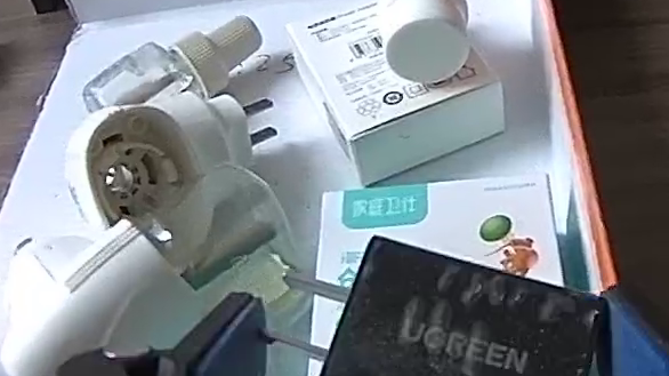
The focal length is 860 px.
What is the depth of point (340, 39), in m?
0.32
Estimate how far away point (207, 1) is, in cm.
39.8
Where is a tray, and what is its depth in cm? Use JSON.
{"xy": [522, 127], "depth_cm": 31.0}
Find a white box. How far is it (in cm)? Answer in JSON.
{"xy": [410, 94], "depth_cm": 29.5}
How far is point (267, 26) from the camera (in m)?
0.38
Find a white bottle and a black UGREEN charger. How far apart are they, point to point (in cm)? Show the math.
White bottle: pixel (421, 2), depth ≈ 28.4 cm
Black UGREEN charger: pixel (461, 362), depth ≈ 12.6 cm
Offset in the image plane ≈ 7.4 cm
Depth offset = 28.4 - 12.6 = 15.8 cm
Distance = sqrt(offset in the image plane^2 + depth offset^2) = sqrt(7.4^2 + 15.8^2) = 17.4 cm
